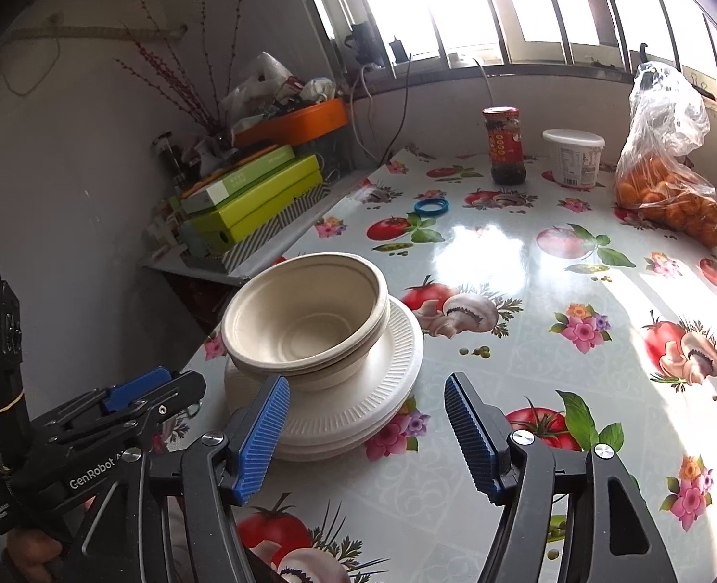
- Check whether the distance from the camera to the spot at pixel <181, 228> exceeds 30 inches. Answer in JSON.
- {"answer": false}
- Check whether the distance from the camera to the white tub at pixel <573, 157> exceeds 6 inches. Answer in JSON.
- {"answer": true}
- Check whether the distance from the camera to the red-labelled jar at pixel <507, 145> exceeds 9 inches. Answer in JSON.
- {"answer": true}
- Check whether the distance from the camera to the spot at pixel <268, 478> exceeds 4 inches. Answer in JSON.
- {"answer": true}
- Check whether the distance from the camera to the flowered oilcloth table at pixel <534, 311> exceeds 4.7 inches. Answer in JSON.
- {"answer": true}
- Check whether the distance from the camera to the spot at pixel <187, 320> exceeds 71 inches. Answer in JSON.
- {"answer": false}
